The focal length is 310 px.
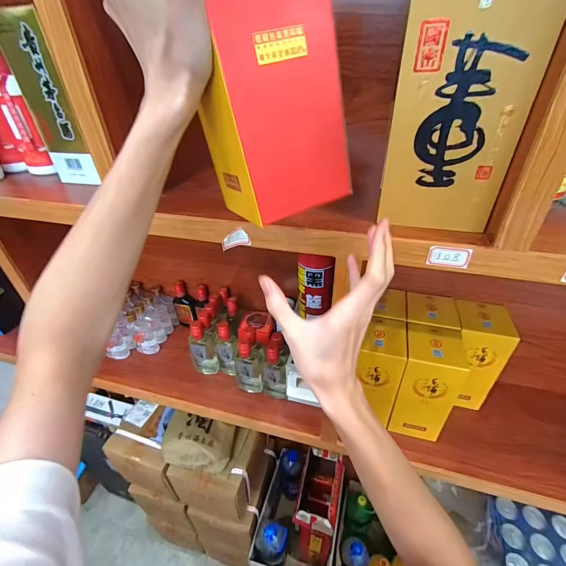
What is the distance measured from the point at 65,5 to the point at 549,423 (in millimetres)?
1084

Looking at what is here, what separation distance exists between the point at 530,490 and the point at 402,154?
2.155ft

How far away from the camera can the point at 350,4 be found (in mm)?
436

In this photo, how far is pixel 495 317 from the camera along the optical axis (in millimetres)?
614

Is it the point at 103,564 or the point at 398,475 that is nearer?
the point at 398,475

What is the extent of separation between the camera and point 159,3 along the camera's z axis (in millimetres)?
193

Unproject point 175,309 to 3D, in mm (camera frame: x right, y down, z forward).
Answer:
(-319, 78, 930)

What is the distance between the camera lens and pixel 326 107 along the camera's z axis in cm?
26.2

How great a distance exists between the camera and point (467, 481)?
1.988 feet

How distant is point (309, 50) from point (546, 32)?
0.201m

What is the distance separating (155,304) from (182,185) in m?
0.477

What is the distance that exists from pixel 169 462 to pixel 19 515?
2.792ft

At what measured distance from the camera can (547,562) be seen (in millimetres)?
777

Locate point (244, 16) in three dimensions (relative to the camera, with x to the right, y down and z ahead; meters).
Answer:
(-0.026, -0.180, 0.211)

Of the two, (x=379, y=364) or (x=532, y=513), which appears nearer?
(x=379, y=364)

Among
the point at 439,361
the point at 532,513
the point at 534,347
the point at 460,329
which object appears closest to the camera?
the point at 439,361

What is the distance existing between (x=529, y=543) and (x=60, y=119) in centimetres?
139.0

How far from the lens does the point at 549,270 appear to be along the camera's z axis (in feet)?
1.098

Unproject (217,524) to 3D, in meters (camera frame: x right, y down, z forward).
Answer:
(-0.215, 0.789, 1.026)

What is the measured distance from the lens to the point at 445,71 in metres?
0.292

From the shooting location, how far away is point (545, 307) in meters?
0.698

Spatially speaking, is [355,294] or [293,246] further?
[293,246]

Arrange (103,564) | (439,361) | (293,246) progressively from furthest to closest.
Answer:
(103,564) > (439,361) > (293,246)
